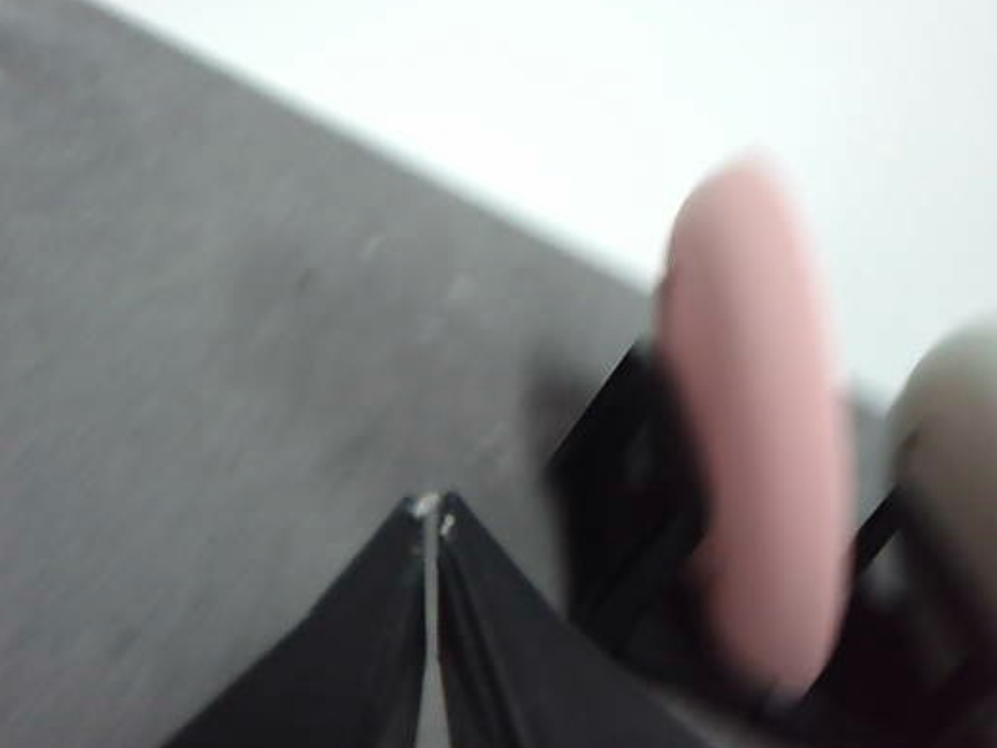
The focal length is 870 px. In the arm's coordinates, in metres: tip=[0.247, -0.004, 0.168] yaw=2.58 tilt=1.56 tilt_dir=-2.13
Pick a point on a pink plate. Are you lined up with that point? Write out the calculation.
Pink plate: pixel (753, 429)
Going straight down, the gripper lands: below the image
Gap right in the image ≈ 0.124 m
Gap up in the image ≈ 0.152 m
Image right, in the arm's axes = (cos(yaw), sin(yaw)) = (cos(2.58), sin(2.58)) = (-0.846, 0.533)
Image up, in the arm's axes = (-sin(yaw), cos(yaw)) = (-0.533, -0.846)
Move = gap right × image right + gap up × image up = 0.124 × (-0.846, 0.533) + 0.152 × (-0.533, -0.846) = (-0.186, -0.062) m
New position = tip + move = (0.247, -0.004) + (-0.186, -0.062) = (0.061, -0.066) m
Distance to move = √((-0.186)² + (-0.062)²) = 0.196 m
Lined up (within 0.02 m)? 0.196 ≥ 0.02, so no
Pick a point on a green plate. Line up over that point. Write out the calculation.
Green plate: pixel (969, 486)
Going straight down, the gripper lands: below the image
Gap right in the image ≈ 0.250 m
Gap up in the image ≈ 0.204 m
Image right, in the arm's axes = (cos(yaw), sin(yaw)) = (cos(2.58), sin(2.58)) = (-0.846, 0.533)
Image up, in the arm's axes = (-sin(yaw), cos(yaw)) = (-0.533, -0.846)
Move = gap right × image right + gap up × image up = 0.250 × (-0.846, 0.533) + 0.204 × (-0.533, -0.846) = (-0.320, -0.039) m
New position = tip + move = (0.247, -0.004) + (-0.320, -0.039) = (-0.073, -0.043) m
Distance to move = √((-0.320)² + (-0.039)²) = 0.322 m
Lined up before the move (within 0.02 m)? 0.322 ≥ 0.02, so no
